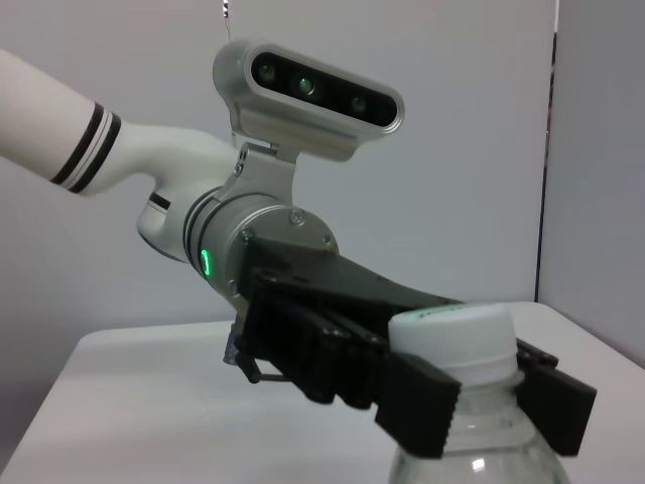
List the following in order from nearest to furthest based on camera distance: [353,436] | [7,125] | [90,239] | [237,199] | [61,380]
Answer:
[237,199] → [7,125] → [353,436] → [61,380] → [90,239]

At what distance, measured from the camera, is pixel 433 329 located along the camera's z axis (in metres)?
0.133

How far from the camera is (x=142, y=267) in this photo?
73.6 centimetres

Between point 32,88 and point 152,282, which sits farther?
point 152,282

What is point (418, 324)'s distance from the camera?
0.134 metres

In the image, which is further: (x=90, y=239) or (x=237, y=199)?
(x=90, y=239)

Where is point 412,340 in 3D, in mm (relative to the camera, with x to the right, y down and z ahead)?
(18, 21, 134)

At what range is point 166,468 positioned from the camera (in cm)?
47.5

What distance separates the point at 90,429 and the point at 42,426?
4.4 centimetres

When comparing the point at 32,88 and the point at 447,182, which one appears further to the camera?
the point at 447,182

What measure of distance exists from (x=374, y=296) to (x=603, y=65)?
0.637m

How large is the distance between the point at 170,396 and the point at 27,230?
10.84 inches

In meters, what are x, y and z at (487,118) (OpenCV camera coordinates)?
(0.199, -0.157, 0.773)

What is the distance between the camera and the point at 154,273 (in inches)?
29.21

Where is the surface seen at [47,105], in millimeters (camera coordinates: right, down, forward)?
(-164, -80, 359)

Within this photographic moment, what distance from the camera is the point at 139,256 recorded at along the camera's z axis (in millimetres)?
732

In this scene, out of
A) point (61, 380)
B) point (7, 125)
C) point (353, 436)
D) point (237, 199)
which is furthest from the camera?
point (61, 380)

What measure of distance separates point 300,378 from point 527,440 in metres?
0.052

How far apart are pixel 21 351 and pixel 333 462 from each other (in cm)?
45.0

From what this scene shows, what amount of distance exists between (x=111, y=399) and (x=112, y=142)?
302 millimetres

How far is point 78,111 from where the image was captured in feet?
1.205

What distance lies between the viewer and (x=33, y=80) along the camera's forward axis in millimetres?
359

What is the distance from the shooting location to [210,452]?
0.495 metres
